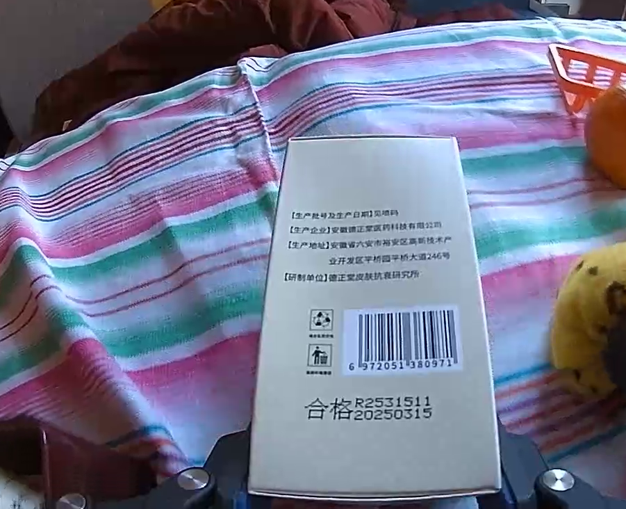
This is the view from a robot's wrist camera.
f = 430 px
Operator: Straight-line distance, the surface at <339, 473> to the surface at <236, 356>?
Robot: 2.8 inches
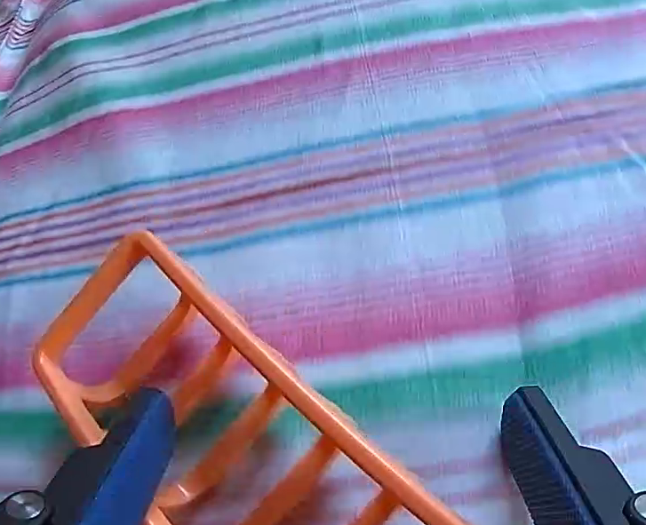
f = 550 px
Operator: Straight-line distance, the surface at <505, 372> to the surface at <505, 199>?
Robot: 2.0 inches
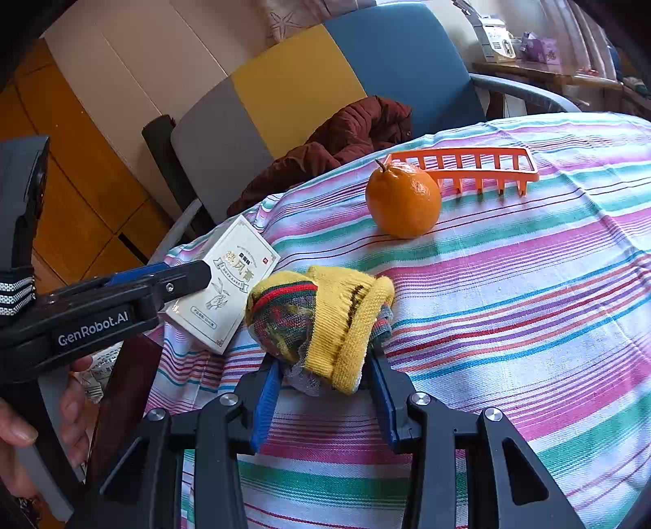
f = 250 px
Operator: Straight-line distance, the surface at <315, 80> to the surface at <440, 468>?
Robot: 34.7 inches
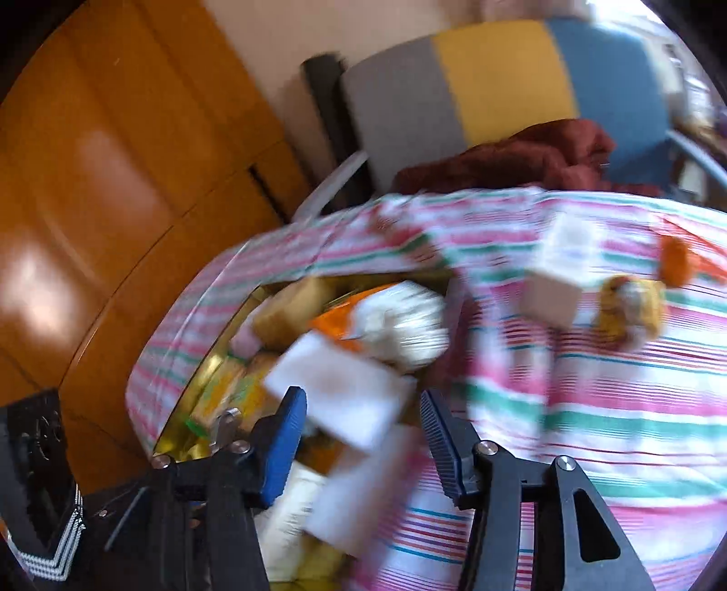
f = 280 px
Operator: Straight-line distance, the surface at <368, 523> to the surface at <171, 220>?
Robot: 41.1 inches
